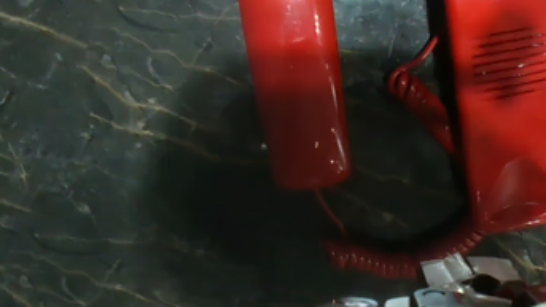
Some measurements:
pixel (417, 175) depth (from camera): 42.4 centimeters
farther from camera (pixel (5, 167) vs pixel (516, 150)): Pixel (5, 167)
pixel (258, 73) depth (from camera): 37.9 centimeters
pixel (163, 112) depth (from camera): 42.4 centimeters
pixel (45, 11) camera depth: 41.3 centimeters
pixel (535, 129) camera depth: 36.5 centimeters
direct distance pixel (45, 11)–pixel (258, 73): 12.9 centimeters
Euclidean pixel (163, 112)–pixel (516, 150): 20.0 centimeters
